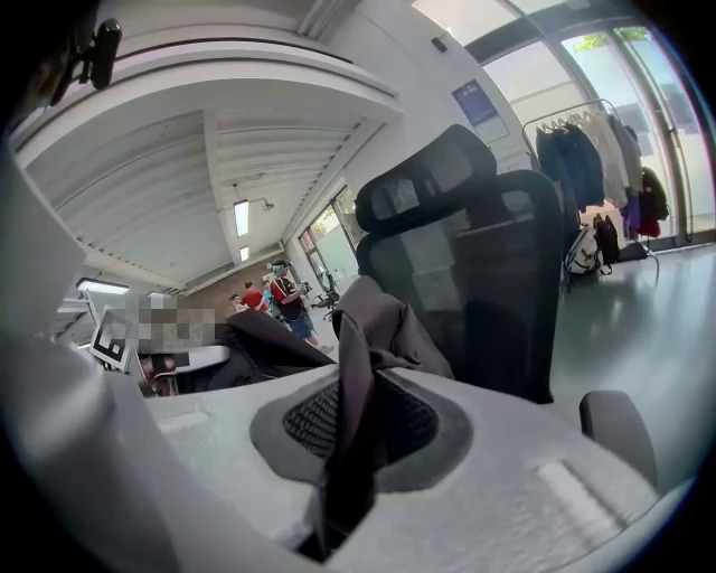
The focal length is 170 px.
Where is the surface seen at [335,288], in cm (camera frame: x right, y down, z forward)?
(-67.1, 14.2, 408.9)

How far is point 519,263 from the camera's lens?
257mm

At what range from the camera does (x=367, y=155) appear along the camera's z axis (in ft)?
7.182

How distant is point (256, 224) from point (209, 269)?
2582mm

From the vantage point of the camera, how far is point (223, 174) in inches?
61.72

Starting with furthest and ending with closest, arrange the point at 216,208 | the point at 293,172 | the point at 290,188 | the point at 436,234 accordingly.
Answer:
the point at 290,188 → the point at 293,172 → the point at 216,208 → the point at 436,234

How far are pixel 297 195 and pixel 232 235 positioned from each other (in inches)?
63.34

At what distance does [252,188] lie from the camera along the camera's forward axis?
88.22 inches

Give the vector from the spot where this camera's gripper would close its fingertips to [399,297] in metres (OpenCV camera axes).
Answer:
(0.117, -0.009, 0.385)

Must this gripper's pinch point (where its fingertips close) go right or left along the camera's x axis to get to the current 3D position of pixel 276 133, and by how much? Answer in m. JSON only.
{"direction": "left", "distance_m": 0.972}

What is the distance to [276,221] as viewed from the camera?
13.171ft

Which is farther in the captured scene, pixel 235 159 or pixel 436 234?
pixel 235 159

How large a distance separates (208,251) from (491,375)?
5.016 meters

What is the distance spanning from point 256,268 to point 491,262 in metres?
5.889

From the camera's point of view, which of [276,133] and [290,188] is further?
[290,188]

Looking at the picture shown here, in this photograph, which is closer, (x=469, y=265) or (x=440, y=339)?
(x=469, y=265)

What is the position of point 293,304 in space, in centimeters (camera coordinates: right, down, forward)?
(-95.4, 31.4, 224.3)

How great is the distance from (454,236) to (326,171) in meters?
3.234

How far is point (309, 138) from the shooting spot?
177.8cm

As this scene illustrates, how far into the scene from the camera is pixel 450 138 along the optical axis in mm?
272

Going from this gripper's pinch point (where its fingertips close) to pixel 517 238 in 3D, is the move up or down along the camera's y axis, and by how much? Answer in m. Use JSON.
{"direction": "up", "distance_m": 0.135}

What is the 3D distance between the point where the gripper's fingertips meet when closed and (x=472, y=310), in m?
0.349

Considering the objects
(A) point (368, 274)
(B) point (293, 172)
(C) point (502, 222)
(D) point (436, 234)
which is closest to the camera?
(C) point (502, 222)

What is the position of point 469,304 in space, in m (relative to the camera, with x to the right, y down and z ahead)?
(0.242, 0.051, 0.348)

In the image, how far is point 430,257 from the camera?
1.314 feet

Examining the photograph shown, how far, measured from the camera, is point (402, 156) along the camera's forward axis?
1859 millimetres

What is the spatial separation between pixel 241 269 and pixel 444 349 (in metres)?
5.837
